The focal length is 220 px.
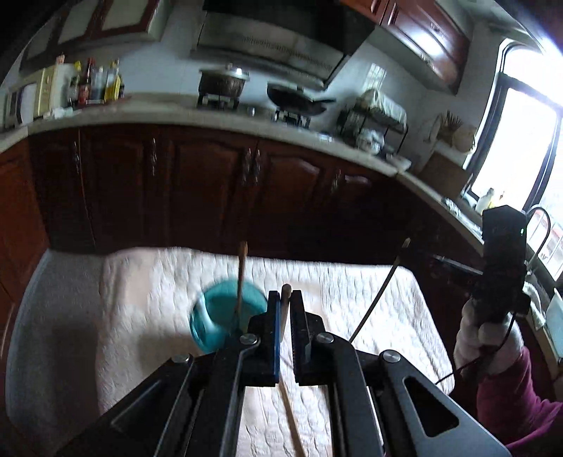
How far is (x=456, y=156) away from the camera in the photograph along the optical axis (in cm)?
110.4

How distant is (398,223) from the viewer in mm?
1067

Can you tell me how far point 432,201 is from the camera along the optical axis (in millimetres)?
846

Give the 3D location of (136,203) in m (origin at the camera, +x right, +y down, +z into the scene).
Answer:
(-0.667, -0.175, 0.826)

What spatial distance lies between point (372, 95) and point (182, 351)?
1.600 metres

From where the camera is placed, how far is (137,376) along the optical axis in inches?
9.80

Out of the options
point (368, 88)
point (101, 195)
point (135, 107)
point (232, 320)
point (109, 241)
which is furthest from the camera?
point (368, 88)

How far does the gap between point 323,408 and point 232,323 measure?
23.8cm

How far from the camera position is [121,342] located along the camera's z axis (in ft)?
0.907

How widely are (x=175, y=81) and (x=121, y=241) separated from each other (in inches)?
38.93

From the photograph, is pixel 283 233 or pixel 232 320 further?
pixel 283 233

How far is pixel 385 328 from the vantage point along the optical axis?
505 mm

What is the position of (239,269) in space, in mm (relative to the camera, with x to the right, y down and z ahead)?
(-60, 41, 309)

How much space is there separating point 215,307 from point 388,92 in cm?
181.7

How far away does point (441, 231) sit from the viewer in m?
0.804

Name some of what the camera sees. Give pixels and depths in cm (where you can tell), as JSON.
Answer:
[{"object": "brown chopstick", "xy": [285, 293]}, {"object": "countertop", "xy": [176, 114], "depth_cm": 63.6}, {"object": "pot", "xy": [223, 82], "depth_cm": 74.2}, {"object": "teal-rimmed cup", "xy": [225, 320], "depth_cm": 32.2}, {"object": "quilted cream tablecloth", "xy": [147, 298], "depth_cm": 35.0}, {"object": "maroon sleeve", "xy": [513, 404]}]

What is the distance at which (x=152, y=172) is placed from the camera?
763mm

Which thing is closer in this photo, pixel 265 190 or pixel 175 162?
pixel 175 162
